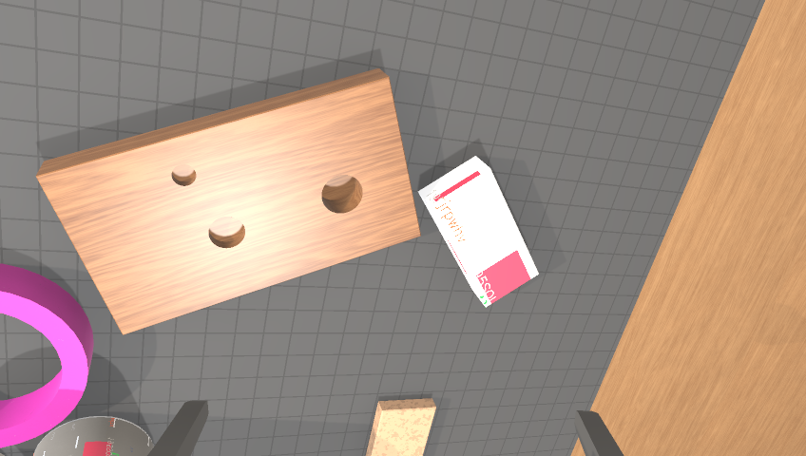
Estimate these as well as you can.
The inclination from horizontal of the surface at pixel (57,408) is 0 degrees.
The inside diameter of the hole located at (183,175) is 1 centimeter.
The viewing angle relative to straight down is 32 degrees.
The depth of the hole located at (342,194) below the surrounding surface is 2 centimeters.
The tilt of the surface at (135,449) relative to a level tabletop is 90 degrees.
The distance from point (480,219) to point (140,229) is 18 centimeters.
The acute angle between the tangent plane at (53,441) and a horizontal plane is 90 degrees.
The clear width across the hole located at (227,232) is 2 centimeters.
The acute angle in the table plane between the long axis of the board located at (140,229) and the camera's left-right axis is 11 degrees.
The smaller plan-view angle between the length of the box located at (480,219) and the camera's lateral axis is 63 degrees.
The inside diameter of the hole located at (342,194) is 2 centimeters.
